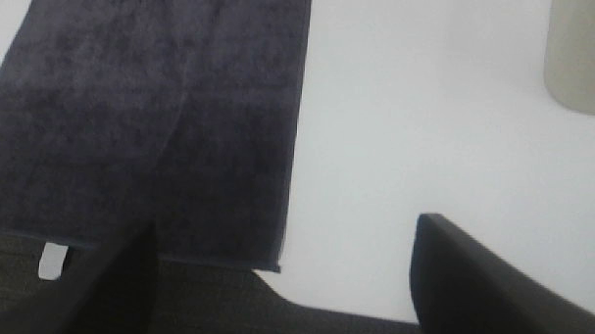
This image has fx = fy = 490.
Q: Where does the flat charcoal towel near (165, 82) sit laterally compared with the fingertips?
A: I'd say 10.1 centimetres left.
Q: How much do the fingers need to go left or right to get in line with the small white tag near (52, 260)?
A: Best guess: 18.1 centimetres left.
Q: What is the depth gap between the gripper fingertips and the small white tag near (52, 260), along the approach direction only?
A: That'd be 23.9 centimetres.
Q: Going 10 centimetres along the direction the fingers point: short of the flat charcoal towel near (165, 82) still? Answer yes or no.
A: yes
